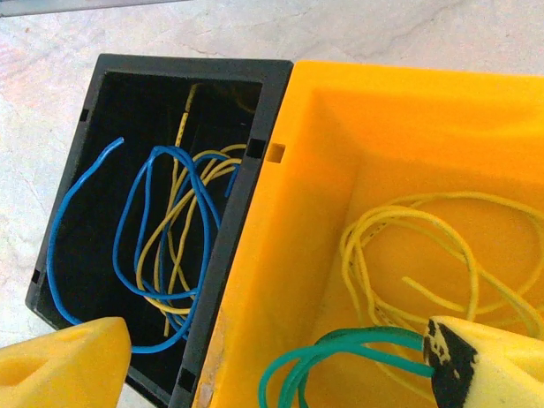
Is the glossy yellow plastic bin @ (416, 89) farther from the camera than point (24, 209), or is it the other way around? point (24, 209)
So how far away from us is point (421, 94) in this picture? 105 millimeters
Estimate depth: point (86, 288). 201 millimeters
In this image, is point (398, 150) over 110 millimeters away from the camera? yep
